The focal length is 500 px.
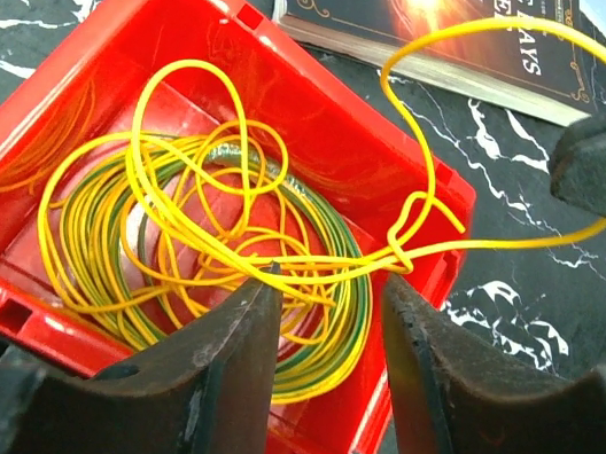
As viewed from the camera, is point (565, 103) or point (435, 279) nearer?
point (435, 279)

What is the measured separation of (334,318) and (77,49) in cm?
14.8

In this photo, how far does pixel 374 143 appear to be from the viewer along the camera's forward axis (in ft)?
0.59

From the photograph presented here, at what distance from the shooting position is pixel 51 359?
0.13 meters

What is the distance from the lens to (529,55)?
0.29 metres

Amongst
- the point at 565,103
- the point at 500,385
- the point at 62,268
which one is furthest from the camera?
the point at 565,103

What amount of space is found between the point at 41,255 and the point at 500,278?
236 millimetres

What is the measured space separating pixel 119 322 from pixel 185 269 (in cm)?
4.2

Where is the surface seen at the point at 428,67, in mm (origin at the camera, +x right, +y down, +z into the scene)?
(69, -88, 266)

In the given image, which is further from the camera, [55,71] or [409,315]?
[55,71]

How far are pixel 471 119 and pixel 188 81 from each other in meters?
0.17

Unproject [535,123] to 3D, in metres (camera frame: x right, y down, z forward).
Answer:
(0.152, -0.068, 0.312)

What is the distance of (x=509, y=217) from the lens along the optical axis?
0.29 meters

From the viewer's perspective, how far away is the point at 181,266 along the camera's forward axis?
21.6cm

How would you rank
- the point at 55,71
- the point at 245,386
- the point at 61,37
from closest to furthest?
the point at 245,386
the point at 55,71
the point at 61,37

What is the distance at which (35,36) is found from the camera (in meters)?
0.21

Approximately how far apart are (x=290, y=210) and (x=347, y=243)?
3.1 centimetres

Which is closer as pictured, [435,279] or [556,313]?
[435,279]

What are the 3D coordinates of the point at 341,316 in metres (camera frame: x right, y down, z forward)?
(0.018, 0.041, 0.229)

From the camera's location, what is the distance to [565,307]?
30.5 cm

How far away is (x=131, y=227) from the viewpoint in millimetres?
211

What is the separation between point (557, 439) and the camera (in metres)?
0.04

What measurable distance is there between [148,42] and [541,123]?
25.2cm
